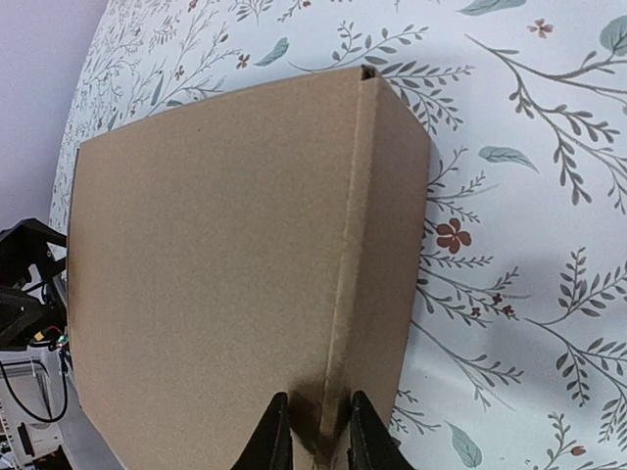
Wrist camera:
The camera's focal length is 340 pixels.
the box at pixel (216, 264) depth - 112mm
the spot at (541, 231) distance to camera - 107mm
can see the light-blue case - no
